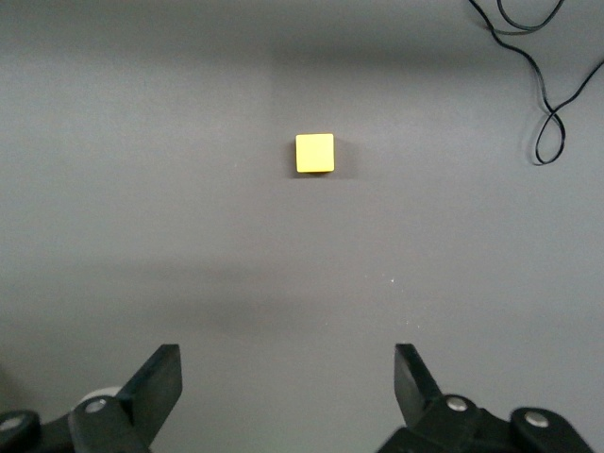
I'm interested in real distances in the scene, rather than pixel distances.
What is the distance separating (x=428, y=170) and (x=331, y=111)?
0.546 ft

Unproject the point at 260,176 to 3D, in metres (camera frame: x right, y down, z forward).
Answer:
(-0.067, -0.076, 0.548)

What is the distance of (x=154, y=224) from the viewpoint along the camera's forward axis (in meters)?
0.567

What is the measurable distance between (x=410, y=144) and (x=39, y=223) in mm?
588

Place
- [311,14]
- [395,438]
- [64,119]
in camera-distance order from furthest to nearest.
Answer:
[64,119] > [311,14] > [395,438]

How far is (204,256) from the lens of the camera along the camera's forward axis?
571 mm

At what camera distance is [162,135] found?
0.544 meters

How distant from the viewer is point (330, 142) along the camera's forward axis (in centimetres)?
48.9

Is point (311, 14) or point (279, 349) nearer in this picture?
point (311, 14)

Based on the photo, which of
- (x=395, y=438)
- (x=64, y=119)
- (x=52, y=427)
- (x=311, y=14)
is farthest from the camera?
(x=64, y=119)

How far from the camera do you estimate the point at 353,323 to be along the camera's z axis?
0.578m

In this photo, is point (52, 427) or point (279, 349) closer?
point (52, 427)

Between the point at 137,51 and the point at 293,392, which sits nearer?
the point at 137,51

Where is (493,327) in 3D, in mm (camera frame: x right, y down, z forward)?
(296, 157, 570)

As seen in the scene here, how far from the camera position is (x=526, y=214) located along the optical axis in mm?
540

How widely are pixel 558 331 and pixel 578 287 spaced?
0.076m

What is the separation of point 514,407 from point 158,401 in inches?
25.54

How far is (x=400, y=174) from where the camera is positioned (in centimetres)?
53.9

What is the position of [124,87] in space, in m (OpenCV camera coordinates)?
(-0.267, -0.208, 0.535)

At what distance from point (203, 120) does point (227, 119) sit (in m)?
0.037

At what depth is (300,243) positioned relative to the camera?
22.10 inches

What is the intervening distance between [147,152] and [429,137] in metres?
0.420

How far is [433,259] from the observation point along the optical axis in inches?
21.91
